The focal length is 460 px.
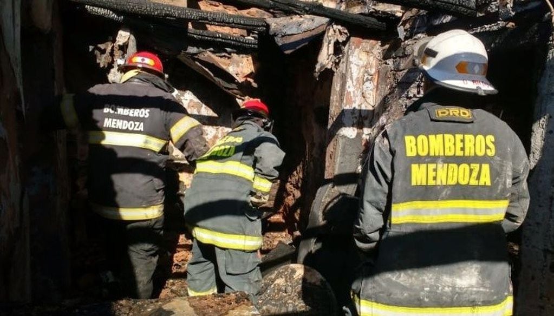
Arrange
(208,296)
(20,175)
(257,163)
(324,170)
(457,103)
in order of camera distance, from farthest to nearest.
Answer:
(324,170) → (257,163) → (20,175) → (457,103) → (208,296)

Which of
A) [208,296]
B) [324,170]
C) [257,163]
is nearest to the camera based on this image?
[208,296]

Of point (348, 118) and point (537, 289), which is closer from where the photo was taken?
point (537, 289)

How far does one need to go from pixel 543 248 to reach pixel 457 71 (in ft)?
3.99

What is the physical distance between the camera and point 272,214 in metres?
5.59

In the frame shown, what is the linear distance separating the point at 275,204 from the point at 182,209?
3.96 feet

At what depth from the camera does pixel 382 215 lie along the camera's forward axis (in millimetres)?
2111

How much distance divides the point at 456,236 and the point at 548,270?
0.94 meters

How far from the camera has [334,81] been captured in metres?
4.03

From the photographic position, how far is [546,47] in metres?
2.58

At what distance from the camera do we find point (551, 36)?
2.55m

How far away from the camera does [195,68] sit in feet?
15.6

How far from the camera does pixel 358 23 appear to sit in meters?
3.66

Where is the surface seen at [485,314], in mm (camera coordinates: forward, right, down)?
(2057, 940, 707)

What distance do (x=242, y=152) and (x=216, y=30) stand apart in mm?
2054

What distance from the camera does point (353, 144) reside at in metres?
3.94

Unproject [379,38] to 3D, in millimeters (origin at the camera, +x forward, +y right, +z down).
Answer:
(3877, 874, -1019)

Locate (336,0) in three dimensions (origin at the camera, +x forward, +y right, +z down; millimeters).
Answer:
(4129, 539, -1424)

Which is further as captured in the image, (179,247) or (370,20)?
(179,247)

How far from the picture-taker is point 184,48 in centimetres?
444

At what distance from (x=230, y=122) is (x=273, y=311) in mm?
2457

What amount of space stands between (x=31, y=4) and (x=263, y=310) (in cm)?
262

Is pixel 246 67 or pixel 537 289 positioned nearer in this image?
pixel 537 289
